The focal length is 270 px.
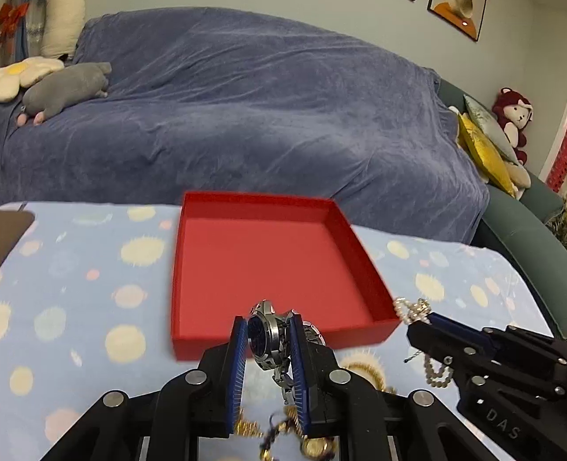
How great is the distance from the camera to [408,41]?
1.30 meters

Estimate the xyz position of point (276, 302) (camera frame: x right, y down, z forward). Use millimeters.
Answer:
(-8, 85, 318)

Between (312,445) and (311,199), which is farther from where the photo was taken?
(311,199)

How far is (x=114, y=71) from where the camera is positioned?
98.5 centimetres

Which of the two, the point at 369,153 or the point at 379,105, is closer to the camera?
the point at 369,153

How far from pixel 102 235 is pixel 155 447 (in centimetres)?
37.9

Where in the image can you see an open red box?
(269, 265)

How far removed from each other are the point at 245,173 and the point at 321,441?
749mm

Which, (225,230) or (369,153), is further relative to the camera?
(369,153)

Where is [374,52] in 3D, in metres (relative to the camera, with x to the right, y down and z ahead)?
(0.512, -1.004, 1.230)

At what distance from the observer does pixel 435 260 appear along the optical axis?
47.9cm

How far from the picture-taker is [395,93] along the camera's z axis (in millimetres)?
1244

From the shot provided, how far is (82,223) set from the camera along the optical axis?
343 mm

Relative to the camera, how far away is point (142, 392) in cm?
19.2

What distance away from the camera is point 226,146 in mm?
790

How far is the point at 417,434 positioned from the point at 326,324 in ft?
0.87

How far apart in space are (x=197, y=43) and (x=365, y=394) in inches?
53.64

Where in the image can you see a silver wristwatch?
(266, 336)

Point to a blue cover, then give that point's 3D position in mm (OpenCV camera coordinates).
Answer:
(247, 107), at (-135, -486, 992)

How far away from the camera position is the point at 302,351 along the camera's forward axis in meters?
0.09
